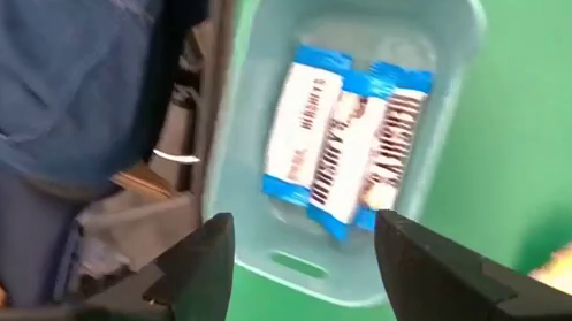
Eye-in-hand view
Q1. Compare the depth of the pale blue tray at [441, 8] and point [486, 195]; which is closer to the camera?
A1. the pale blue tray at [441, 8]

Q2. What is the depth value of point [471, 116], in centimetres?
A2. 21.1 centimetres

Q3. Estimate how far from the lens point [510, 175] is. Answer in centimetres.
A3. 20.7 centimetres

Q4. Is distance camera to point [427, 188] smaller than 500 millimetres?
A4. yes

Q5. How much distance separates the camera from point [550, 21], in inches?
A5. 7.7 inches

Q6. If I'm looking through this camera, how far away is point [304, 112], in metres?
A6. 0.226 metres

